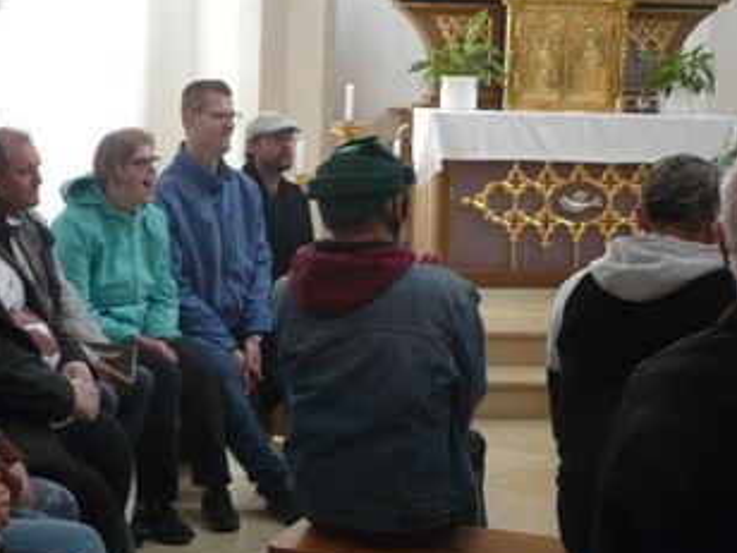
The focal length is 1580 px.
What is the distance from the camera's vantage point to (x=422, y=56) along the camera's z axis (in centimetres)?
1021

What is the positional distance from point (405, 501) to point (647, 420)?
109 centimetres

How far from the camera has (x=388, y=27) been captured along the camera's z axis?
1019cm

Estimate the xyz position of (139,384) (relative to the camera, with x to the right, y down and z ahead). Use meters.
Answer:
(-0.69, 0.32, 4.73)

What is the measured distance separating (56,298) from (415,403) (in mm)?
1790

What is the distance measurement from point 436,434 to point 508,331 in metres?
3.70

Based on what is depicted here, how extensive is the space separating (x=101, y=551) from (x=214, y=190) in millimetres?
2793

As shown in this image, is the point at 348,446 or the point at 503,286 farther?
the point at 503,286

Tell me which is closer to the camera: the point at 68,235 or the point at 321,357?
the point at 321,357

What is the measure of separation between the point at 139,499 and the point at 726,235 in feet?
9.38

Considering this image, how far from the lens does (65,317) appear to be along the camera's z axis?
464cm

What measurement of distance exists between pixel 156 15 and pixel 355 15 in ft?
4.88

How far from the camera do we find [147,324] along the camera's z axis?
503cm

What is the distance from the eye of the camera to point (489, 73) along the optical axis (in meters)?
8.55

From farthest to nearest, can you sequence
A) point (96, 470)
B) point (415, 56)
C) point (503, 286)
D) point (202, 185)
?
point (415, 56) → point (503, 286) → point (202, 185) → point (96, 470)

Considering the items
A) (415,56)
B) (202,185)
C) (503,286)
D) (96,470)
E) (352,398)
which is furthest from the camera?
(415,56)

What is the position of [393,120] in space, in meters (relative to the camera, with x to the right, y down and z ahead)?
(0.16, -0.98, 9.96)

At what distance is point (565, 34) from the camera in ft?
29.0

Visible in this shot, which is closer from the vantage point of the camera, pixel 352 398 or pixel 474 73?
pixel 352 398

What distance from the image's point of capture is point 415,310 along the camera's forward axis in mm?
3205

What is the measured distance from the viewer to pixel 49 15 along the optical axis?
867 centimetres

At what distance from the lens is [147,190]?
4963 mm

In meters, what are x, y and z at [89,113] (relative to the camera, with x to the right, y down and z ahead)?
(-1.58, -0.92, 8.89)
